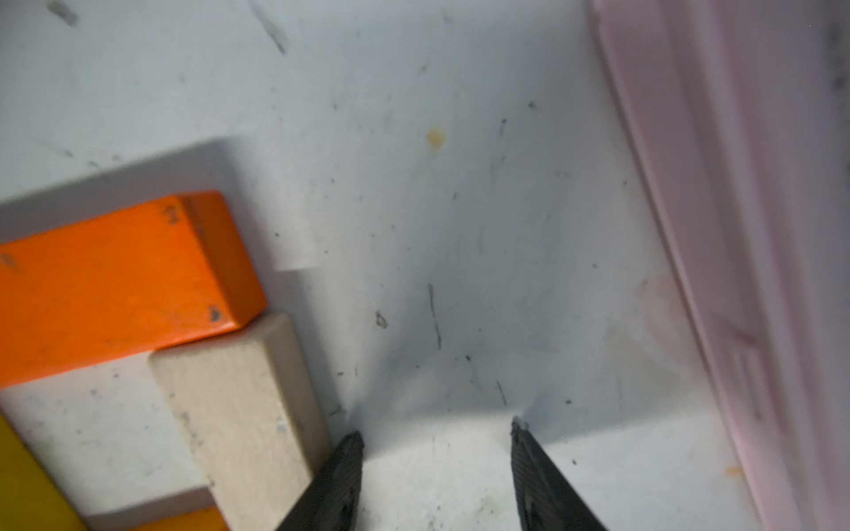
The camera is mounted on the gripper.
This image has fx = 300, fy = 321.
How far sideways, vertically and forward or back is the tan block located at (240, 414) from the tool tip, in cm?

left 4.9; up 2.3; back 0.9

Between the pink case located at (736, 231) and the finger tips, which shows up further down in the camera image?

the finger tips

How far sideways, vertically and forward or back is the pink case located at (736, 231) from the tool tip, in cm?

right 5.8; up 7.0; back 0.8

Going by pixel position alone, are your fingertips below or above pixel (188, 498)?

above

